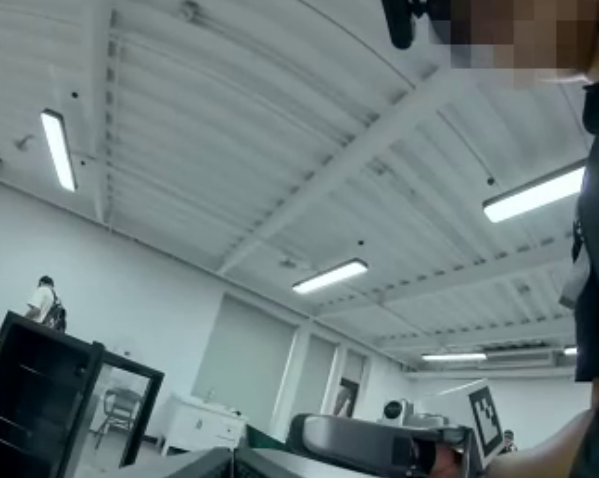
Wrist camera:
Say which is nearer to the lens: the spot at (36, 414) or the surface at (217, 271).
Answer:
the spot at (36, 414)
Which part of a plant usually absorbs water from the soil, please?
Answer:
The roots
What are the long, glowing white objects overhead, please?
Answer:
Ceiling light fixtures
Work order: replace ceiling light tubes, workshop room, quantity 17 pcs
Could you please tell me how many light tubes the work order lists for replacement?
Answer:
The work order lists 17 light tubes for replacement.
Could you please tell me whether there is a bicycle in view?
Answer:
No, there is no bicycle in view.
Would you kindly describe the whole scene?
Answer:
This is a tilted, upward view of a large indoor room with a pale ribbed ceiling and bright rectangular lights. A dark open-fronted or glass-fronted unit, a chair and a white cabinet are at the lower left, where a person with a backpack stands in the background. At the right, a person with a blurred face is close to the camera, near a grey device and a panel with a black-and-white square marker.
